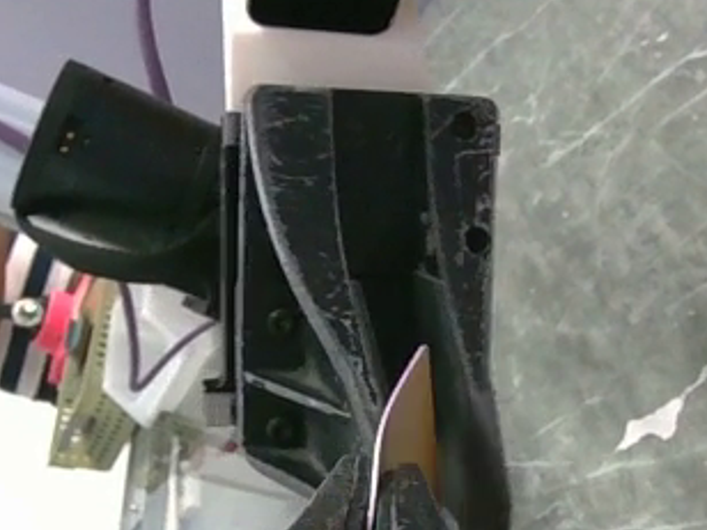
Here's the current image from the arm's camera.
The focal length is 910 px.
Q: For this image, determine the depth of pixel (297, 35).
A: 258 mm
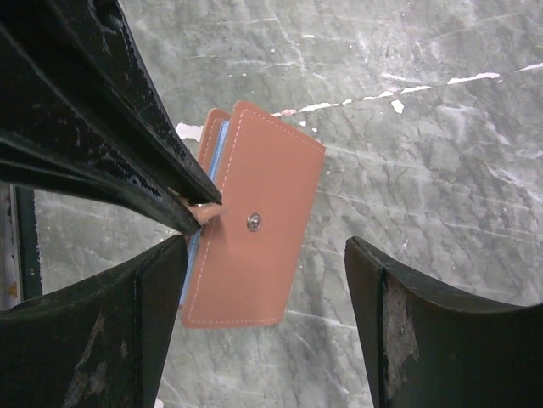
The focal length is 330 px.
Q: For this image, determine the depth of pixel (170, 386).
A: 210 mm
